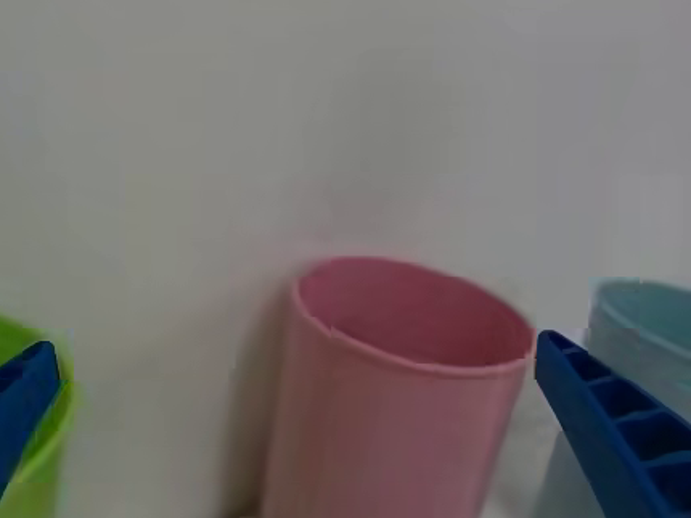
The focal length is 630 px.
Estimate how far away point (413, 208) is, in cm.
50.3
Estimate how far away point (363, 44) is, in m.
0.44
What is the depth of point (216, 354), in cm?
44.9
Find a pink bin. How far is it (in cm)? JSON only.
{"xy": [378, 464], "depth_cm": 36.0}
